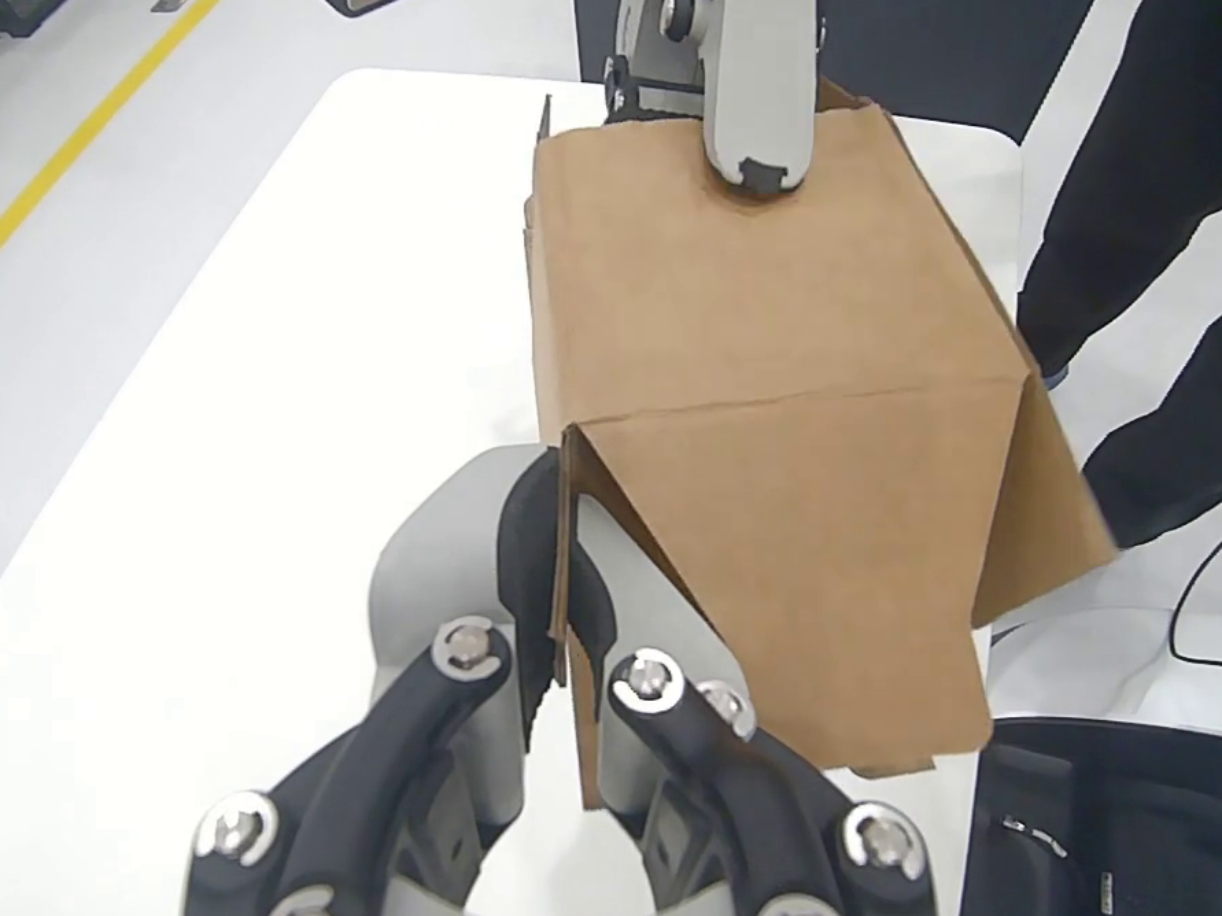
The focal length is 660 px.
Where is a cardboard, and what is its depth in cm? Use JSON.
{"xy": [801, 392], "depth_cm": 11.6}
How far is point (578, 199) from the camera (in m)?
0.142
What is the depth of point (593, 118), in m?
0.537
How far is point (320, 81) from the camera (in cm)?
173.9
